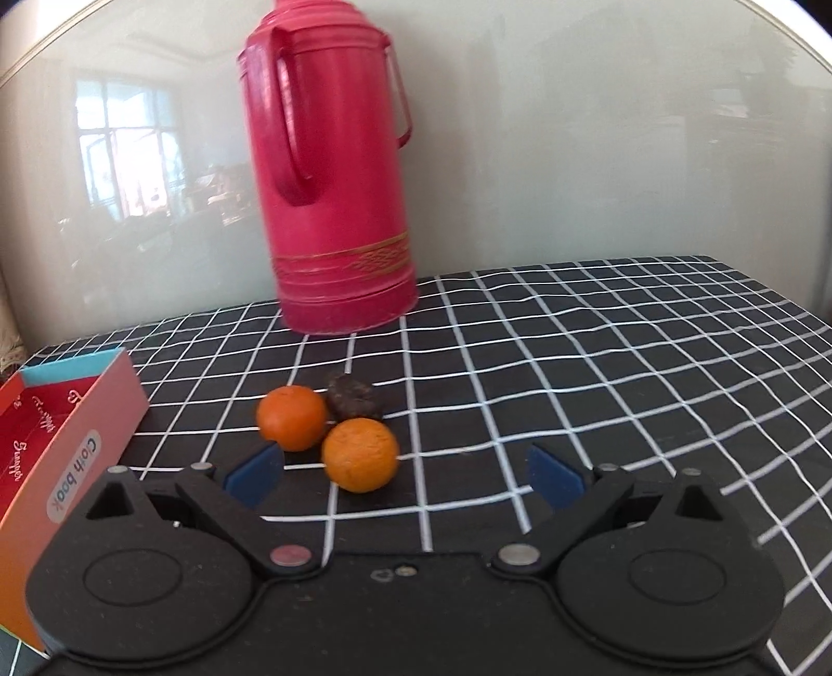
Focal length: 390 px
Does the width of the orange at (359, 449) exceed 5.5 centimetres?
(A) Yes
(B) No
(B)

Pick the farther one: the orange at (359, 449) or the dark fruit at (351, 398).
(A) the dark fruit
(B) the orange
(A)

